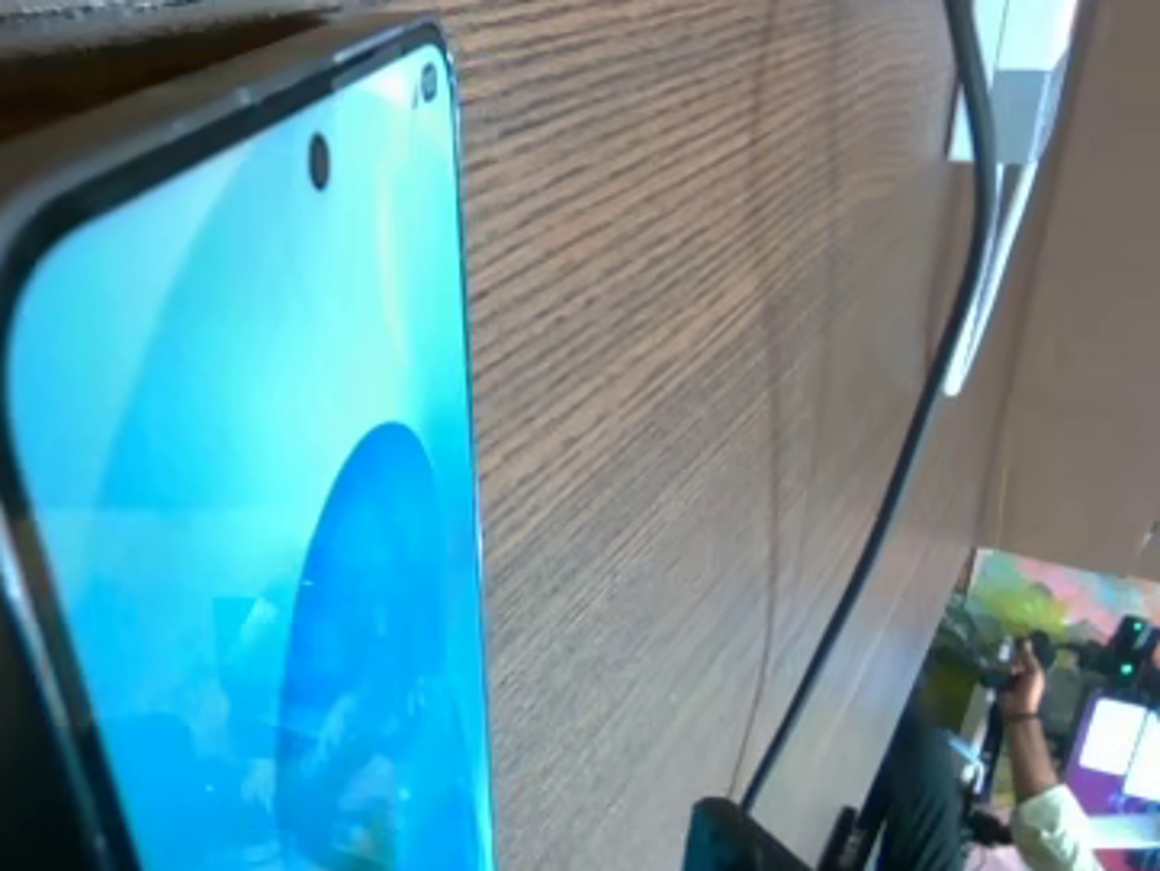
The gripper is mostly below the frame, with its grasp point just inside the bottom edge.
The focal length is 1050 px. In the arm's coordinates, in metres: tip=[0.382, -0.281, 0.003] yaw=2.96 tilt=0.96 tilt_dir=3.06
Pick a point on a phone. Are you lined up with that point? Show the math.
Phone: pixel (142, 419)
Going straight down, the gripper lands at: (269, 767)
Gap right in the picture ≈ -0.028 m
Gap up in the picture ≈ 0.050 m
Picture right, in the arm's axes = (cos(yaw), sin(yaw)) = (cos(2.96), sin(2.96)) = (-0.984, 0.181)
Picture up, in the arm's axes = (-sin(yaw), cos(yaw)) = (-0.181, -0.984)
Move = gap right × picture right + gap up × picture up = -0.028 × (-0.984, 0.181) + 0.050 × (-0.181, -0.984) = (0.019, -0.054) m
New position = tip + move = (0.382, -0.281) + (0.019, -0.054) = (0.401, -0.335) m
Length of the move = √(0.019² + (-0.054)²) = 0.057 m
Lined up (within 0.02 m)? 0.057 ≥ 0.02, so no
